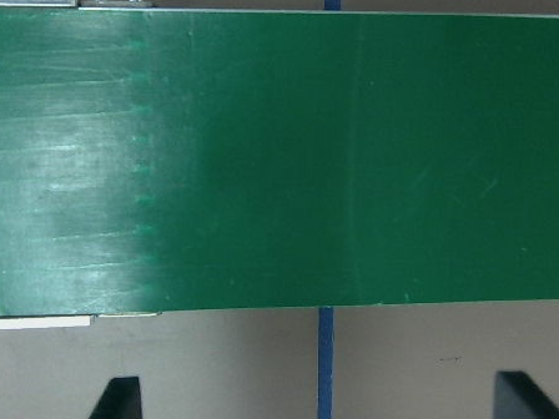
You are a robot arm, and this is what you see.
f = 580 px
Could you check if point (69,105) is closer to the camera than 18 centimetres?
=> No.
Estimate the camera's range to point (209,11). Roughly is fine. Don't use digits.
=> Twenty-six centimetres.
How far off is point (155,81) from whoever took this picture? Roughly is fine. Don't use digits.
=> Twenty-seven centimetres.
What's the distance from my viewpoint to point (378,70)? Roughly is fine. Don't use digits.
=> Twenty-eight centimetres.
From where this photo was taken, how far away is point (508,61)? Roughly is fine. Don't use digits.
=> Twenty-eight centimetres.
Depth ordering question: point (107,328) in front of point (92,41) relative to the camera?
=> No.
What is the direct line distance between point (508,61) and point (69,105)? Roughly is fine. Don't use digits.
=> Twenty-one centimetres.
